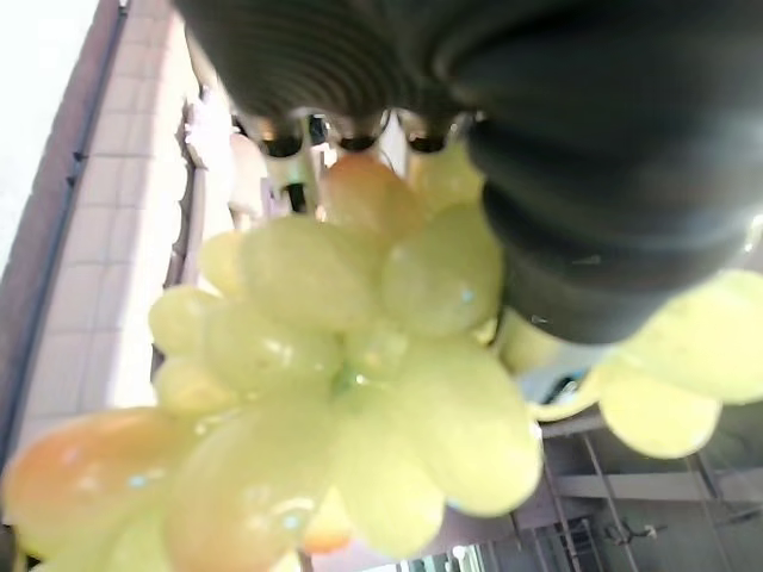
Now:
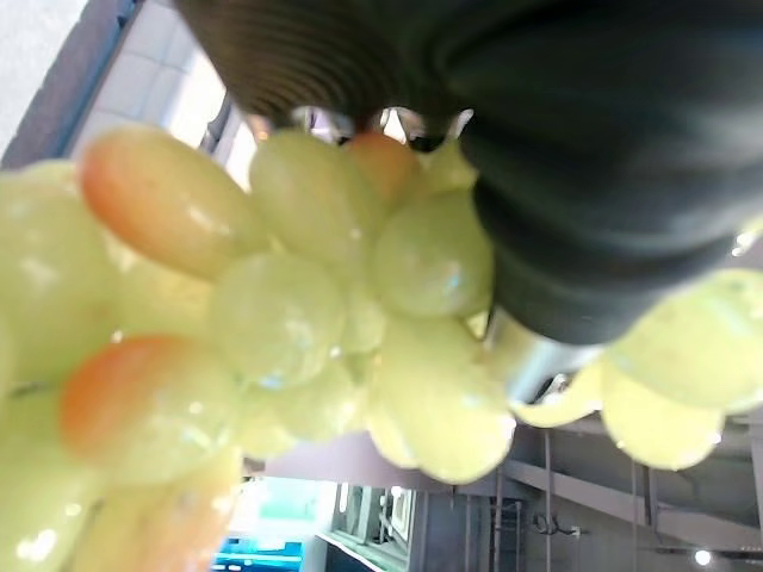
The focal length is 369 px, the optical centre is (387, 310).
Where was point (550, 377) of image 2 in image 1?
on the gripper
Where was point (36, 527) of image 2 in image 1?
out of view
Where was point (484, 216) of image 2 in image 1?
on the gripper
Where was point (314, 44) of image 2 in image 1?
on the gripper
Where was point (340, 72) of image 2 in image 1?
on the gripper
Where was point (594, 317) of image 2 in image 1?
on the gripper
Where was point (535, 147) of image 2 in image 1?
on the gripper
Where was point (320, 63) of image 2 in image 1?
on the gripper
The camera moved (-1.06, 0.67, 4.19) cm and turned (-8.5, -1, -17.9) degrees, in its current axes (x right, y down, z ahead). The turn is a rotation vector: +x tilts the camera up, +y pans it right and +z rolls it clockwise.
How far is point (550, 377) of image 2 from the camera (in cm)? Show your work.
Match in image 1: it moves with the camera, so can't triangulate
Depth by eye ≈ 7.5 cm
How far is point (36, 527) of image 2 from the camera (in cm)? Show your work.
Match in image 1: out of view, so can't triangulate
Depth by eye ≈ 6.3 cm
